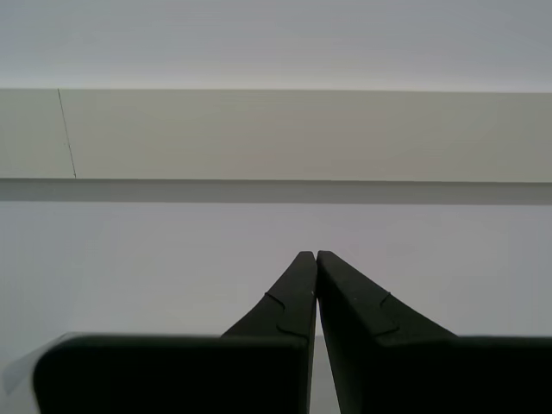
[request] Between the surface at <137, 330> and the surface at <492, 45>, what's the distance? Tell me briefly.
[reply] approx 58.3 cm
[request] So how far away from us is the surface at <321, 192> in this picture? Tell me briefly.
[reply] Its depth is about 43.0 cm.
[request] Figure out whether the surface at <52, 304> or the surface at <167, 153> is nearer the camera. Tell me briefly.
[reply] Closer: the surface at <167, 153>
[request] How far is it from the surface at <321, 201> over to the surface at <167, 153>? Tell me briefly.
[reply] Around 19.6 cm, point to point.
